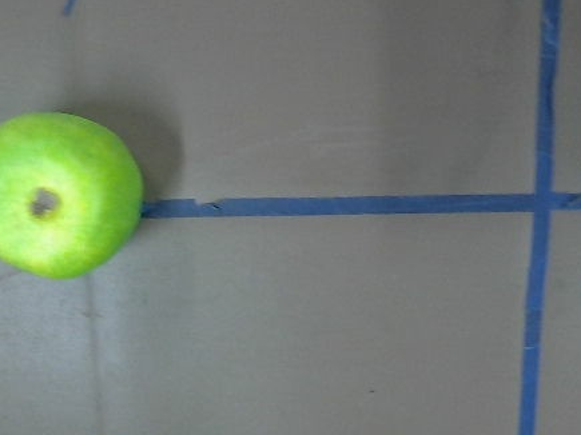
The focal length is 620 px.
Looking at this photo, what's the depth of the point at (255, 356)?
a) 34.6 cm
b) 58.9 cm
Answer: a
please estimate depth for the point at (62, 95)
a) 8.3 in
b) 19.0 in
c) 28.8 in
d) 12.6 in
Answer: d
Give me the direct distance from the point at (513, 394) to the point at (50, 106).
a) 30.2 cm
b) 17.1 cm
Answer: a
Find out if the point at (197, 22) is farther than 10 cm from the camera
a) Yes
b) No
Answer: a
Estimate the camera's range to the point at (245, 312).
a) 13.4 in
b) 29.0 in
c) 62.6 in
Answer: a
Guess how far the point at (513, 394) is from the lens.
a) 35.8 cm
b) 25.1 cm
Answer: a
